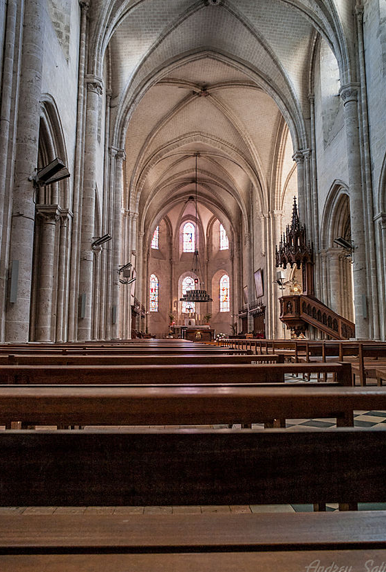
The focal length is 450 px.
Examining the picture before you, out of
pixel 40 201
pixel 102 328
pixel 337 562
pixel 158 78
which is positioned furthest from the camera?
pixel 158 78

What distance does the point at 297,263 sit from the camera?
1649 cm

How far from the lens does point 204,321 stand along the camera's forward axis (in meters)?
36.6

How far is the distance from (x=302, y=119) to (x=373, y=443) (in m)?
18.1

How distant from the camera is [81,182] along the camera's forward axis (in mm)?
11786

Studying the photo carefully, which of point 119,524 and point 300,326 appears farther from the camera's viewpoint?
point 300,326

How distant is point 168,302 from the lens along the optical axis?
38613 mm

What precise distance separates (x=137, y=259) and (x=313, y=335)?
1558 cm

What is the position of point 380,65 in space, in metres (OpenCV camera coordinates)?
(4.80, -5.66, 11.45)

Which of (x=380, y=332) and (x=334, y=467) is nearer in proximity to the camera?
(x=334, y=467)

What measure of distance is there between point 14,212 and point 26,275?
39.2 inches

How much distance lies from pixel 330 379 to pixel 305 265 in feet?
30.3

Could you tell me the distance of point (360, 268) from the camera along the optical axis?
12012mm

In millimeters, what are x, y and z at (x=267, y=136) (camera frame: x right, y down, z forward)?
(3890, -7741, 23272)

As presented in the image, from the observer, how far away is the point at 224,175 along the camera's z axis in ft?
98.1

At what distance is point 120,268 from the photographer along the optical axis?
1721 cm

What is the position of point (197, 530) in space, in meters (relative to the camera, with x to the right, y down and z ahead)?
(0.01, 0.42, 0.78)

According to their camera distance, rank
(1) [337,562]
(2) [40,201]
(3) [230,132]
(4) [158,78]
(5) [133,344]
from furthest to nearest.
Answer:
(3) [230,132] > (4) [158,78] > (2) [40,201] > (5) [133,344] > (1) [337,562]

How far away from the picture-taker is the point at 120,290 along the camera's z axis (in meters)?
19.8

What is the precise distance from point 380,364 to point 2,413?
617cm

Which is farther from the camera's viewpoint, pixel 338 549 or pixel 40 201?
pixel 40 201

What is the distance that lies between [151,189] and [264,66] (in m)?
13.2

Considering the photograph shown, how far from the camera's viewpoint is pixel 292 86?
56.1 feet
